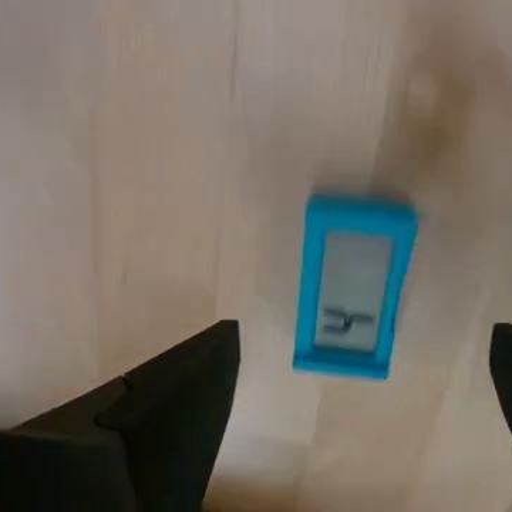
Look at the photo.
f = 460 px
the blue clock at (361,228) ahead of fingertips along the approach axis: 4.7 cm
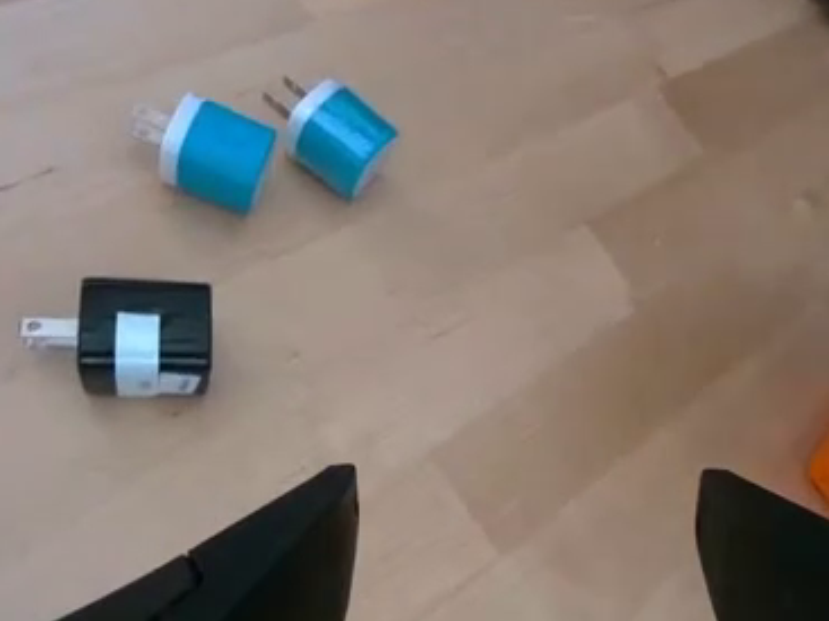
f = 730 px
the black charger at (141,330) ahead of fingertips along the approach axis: 11.7 cm
